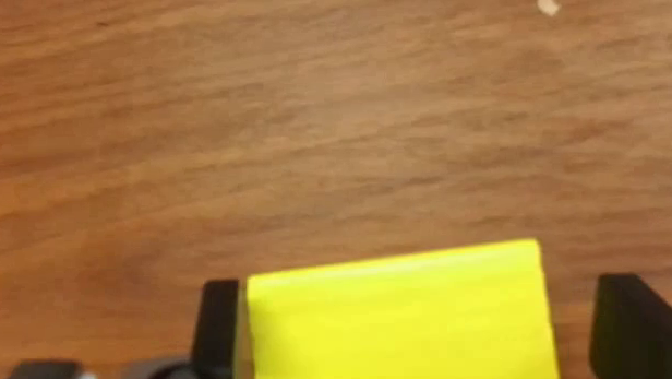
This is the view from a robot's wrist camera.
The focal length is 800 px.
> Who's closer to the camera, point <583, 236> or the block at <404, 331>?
The block at <404, 331>.
